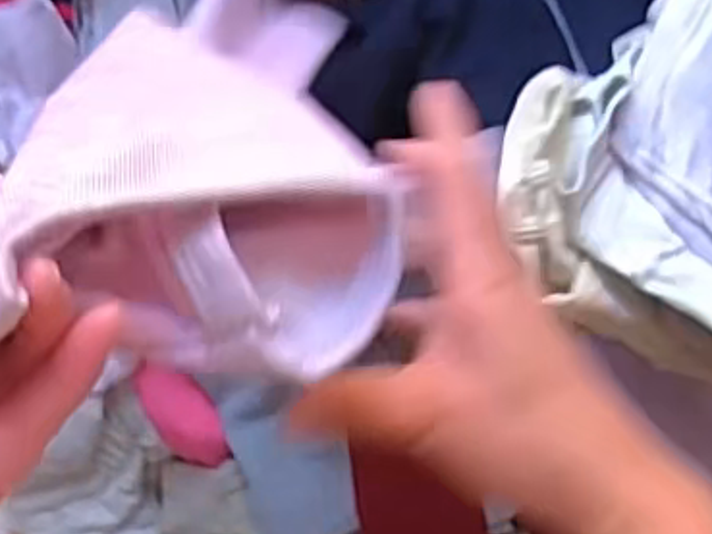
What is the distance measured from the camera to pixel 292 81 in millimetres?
566

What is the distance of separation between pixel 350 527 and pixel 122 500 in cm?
22.2

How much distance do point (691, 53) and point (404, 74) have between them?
6.51 inches

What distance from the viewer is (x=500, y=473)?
1.084 feet

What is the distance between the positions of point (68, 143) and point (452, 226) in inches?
5.36

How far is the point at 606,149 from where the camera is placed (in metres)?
0.58

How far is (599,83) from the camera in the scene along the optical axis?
0.58 m

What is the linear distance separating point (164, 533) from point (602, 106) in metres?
0.52

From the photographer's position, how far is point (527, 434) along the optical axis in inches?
12.94

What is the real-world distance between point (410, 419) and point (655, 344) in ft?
1.04

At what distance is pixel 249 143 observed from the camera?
0.991 feet

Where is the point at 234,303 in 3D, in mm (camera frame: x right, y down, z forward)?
(-29, 9, 262)

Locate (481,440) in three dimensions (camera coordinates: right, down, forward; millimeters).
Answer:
(37, 51, 332)

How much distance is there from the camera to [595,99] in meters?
0.58

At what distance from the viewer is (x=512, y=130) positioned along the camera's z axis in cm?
58.5

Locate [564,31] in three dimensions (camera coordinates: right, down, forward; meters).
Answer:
(0.127, -0.145, 0.670)

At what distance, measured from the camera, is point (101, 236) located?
268 millimetres
